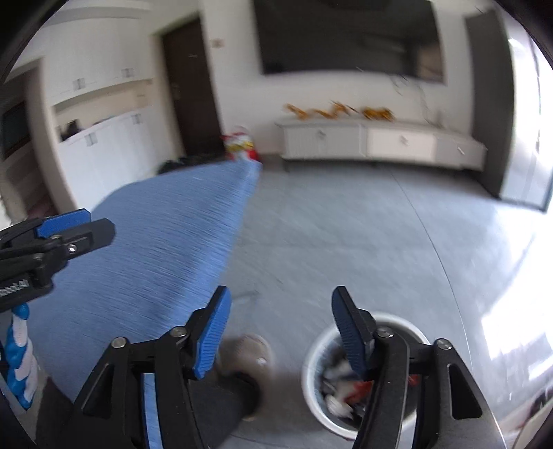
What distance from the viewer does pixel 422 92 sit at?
3.885ft

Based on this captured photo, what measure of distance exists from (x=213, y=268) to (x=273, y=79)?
174.9 cm

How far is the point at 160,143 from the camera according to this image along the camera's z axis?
2316 mm

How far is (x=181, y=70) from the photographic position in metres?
1.900

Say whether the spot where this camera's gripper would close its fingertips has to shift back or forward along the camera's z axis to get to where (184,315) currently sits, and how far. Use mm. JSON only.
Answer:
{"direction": "forward", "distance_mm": 64}

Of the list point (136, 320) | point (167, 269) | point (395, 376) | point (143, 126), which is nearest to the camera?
point (395, 376)

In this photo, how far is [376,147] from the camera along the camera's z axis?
136.7 centimetres

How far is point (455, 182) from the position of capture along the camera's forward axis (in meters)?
1.280

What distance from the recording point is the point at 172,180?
516mm

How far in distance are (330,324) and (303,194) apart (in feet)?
2.875

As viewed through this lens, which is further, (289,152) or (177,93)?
(177,93)

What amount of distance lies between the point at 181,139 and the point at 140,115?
2.427ft

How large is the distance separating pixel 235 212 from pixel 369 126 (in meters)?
1.384

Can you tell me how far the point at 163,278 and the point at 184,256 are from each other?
0.041 meters

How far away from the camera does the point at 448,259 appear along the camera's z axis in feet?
2.400

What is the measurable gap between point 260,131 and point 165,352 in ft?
6.348

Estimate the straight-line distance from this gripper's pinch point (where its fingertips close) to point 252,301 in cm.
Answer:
64.7

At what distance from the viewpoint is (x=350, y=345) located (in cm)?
8.1

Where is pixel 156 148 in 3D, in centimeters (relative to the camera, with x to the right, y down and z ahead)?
(-162.1, -113.0, 227.1)

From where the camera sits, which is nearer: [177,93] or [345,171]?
[345,171]

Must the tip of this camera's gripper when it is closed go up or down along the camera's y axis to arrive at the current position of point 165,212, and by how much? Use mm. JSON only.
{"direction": "up", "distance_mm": 82}

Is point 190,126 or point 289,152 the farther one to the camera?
point 190,126

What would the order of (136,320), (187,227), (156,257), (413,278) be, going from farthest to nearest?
1. (413,278)
2. (187,227)
3. (156,257)
4. (136,320)

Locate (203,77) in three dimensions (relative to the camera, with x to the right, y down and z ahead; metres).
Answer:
(-0.948, -1.925, 1.954)

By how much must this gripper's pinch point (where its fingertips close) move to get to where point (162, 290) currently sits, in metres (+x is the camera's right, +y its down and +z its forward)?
(-0.140, 0.029, 0.089)

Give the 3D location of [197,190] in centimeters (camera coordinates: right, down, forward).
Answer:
(-17.8, -9.6, 42.7)

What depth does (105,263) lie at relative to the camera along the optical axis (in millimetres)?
278
